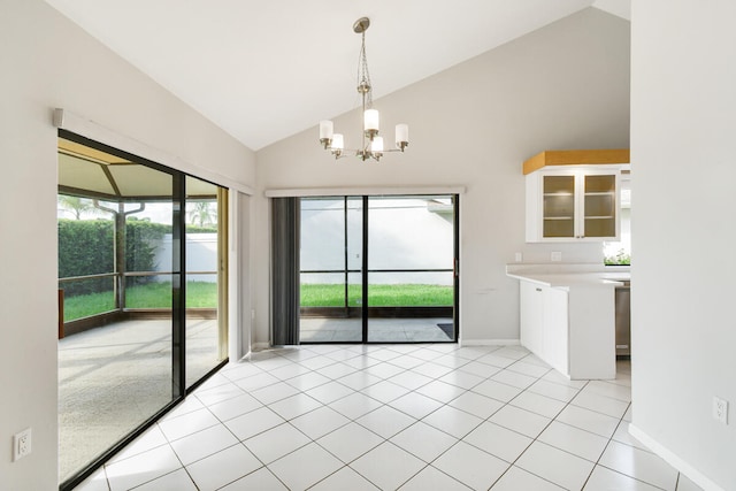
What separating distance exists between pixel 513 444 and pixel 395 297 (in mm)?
2747

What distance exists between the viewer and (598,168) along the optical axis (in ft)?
12.4

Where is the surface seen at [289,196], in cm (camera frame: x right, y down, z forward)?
(-98, -62, 415)

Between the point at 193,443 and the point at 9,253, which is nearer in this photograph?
the point at 9,253

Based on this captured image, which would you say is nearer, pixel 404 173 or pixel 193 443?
pixel 193 443

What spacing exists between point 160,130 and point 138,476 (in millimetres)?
2201

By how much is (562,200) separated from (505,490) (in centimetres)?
321

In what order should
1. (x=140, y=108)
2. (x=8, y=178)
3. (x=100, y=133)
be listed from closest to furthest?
(x=8, y=178)
(x=100, y=133)
(x=140, y=108)

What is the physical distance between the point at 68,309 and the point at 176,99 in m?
1.66

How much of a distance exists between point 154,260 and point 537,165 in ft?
12.9

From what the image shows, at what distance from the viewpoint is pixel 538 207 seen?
12.7 feet

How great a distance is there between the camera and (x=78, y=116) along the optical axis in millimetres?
1701

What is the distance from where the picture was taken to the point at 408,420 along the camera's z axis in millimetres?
2463

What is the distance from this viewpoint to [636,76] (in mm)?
2260

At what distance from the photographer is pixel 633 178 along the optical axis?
7.56ft

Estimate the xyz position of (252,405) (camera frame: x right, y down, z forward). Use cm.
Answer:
(-94, 130, 272)

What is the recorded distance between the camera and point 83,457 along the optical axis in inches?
76.5

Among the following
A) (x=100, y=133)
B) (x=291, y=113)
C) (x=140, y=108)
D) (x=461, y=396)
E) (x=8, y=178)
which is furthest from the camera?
(x=291, y=113)

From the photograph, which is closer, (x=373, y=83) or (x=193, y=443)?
(x=193, y=443)

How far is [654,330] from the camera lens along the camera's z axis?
2129mm

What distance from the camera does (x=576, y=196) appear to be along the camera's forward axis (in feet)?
12.6

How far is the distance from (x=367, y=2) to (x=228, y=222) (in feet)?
8.24

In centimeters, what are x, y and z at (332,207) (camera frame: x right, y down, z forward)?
(-45, -49, 431)
